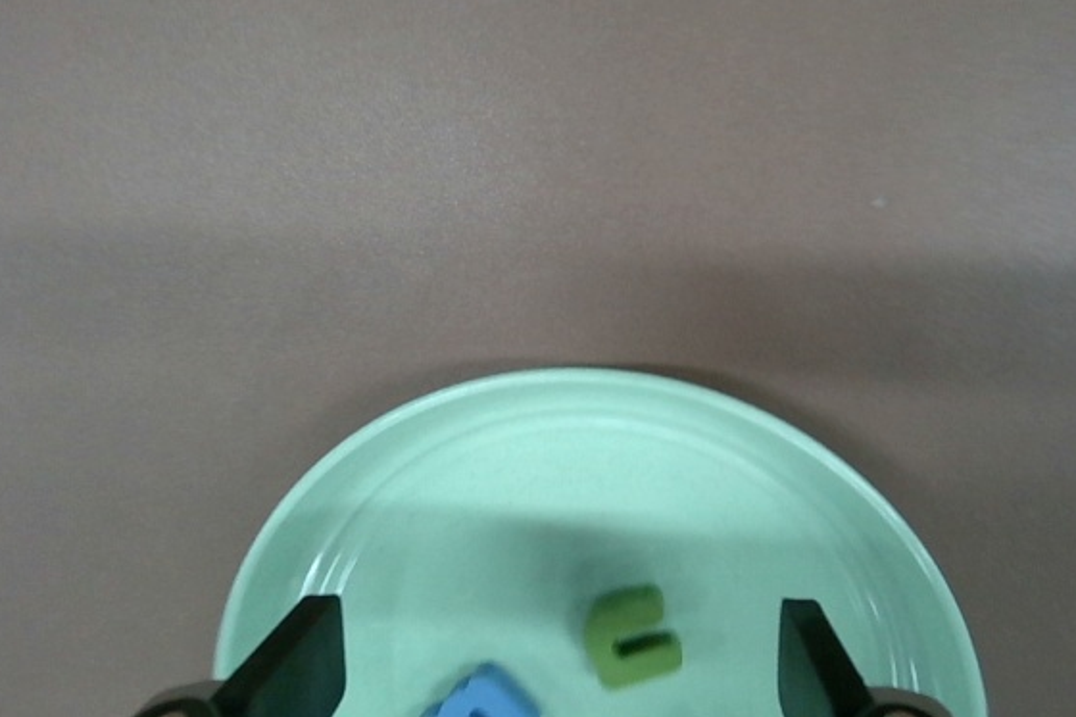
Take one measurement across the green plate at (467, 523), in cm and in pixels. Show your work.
Physical size ≈ 17.7 cm
Edges: (233, 590), (946, 590)
Size in the image = 946 - 233 = 713 px
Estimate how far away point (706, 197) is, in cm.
19.3
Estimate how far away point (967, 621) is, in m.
0.205
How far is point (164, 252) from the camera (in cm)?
20.8
